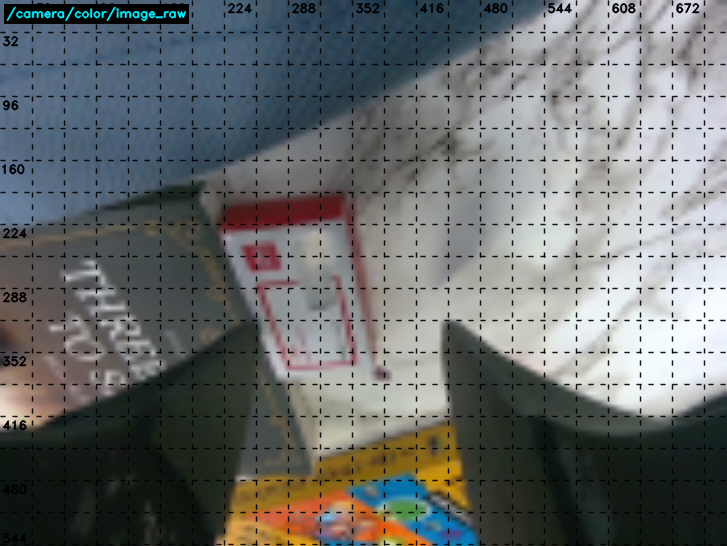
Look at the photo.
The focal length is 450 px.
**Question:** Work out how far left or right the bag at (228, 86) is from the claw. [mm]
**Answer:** left by 11

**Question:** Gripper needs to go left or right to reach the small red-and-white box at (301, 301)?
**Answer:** left

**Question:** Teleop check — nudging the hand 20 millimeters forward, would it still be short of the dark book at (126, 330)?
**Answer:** no

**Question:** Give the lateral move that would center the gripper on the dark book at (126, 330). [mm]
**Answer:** left by 81

